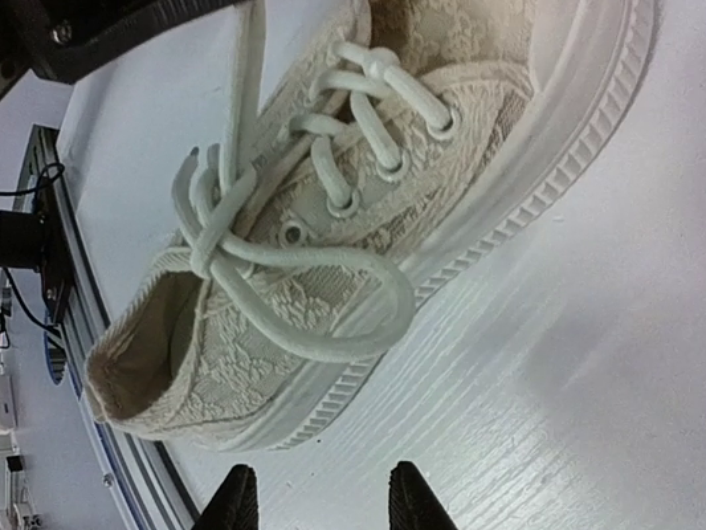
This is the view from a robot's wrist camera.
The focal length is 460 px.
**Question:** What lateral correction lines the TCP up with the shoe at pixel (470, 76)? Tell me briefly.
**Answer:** 3.2 cm to the right to line up with the shoe at pixel (470, 76).

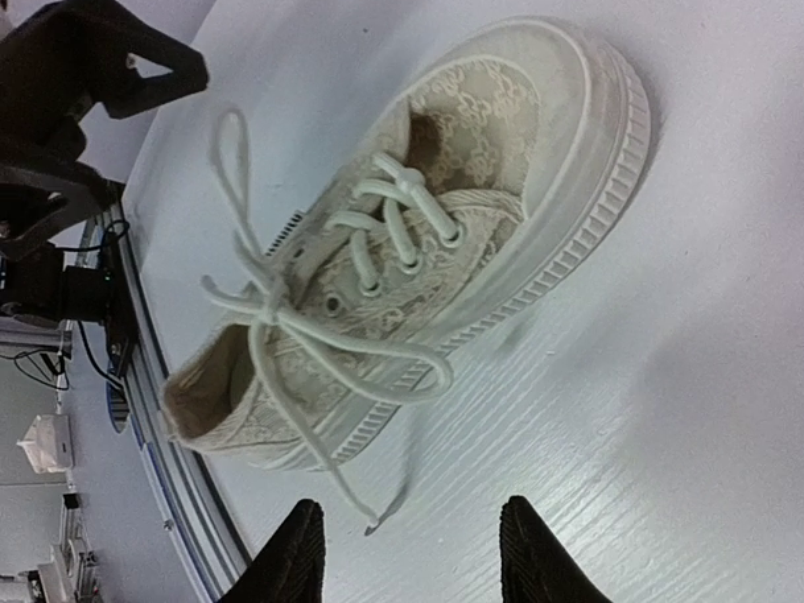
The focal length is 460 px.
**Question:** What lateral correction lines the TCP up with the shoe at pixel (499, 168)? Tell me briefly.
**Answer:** 2.6 cm to the right to line up with the shoe at pixel (499, 168).

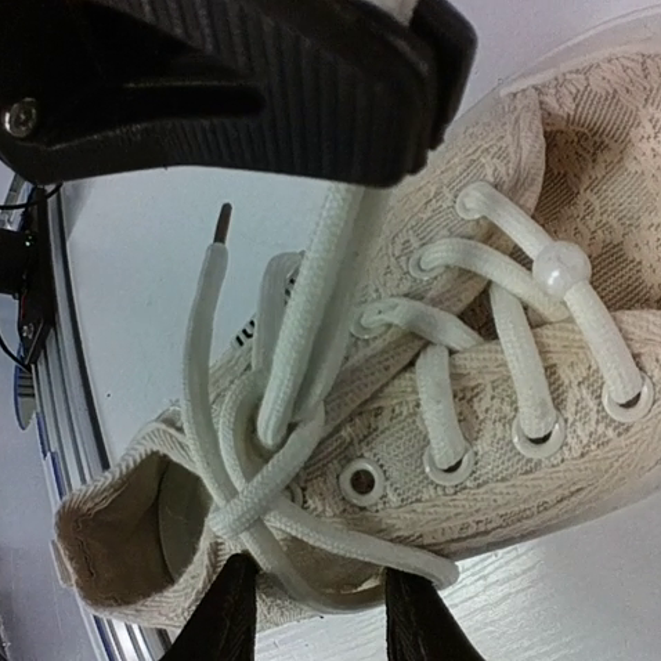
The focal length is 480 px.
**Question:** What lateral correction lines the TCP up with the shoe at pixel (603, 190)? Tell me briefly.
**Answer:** 5.6 cm to the right to line up with the shoe at pixel (603, 190).

